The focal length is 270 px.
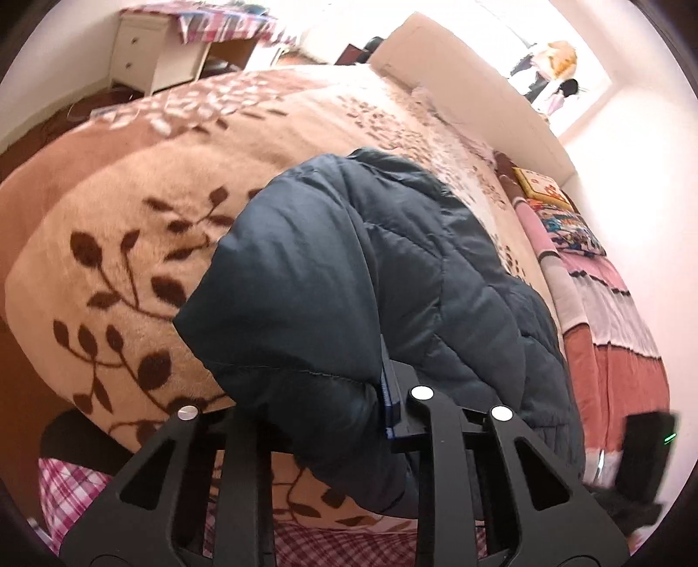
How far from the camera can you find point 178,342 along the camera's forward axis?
0.131 meters

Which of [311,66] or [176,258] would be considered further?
[311,66]

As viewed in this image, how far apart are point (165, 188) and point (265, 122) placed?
0.642 ft

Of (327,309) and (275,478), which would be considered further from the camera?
(275,478)

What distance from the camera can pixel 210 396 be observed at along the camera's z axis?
0.417 ft

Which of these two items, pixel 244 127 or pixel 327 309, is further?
pixel 244 127

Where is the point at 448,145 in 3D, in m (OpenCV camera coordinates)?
(0.411, -0.528, 0.907)

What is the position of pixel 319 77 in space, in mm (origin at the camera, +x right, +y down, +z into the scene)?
(-72, -568, 591)

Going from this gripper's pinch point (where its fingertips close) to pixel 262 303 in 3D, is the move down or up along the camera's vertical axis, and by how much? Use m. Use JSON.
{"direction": "up", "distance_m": 0.028}

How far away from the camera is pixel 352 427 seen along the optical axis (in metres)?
0.072

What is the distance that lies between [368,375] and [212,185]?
0.208m

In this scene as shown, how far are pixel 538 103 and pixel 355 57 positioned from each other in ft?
7.079

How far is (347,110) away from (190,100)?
0.343 metres

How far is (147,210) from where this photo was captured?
0.155m

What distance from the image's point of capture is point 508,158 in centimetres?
147.7

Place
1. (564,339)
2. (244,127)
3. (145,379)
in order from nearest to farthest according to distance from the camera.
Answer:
(145,379) < (244,127) < (564,339)

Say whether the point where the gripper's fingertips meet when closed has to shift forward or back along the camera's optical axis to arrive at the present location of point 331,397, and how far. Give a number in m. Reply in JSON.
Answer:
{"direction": "back", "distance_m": 0.057}

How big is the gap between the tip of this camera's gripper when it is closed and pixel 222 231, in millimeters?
129

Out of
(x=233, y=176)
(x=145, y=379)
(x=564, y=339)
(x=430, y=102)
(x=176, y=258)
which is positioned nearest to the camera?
(x=145, y=379)

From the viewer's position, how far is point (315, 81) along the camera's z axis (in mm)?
547

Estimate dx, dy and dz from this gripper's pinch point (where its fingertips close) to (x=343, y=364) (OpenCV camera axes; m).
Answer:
(0.000, -0.008, -0.050)

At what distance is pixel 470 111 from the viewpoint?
1.427m

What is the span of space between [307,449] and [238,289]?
2.13 inches

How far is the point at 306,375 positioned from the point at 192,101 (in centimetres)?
38.9

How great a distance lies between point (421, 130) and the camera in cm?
79.8

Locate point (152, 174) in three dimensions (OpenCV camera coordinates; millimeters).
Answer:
(-165, -90, 172)

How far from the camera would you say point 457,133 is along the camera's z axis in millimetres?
1335
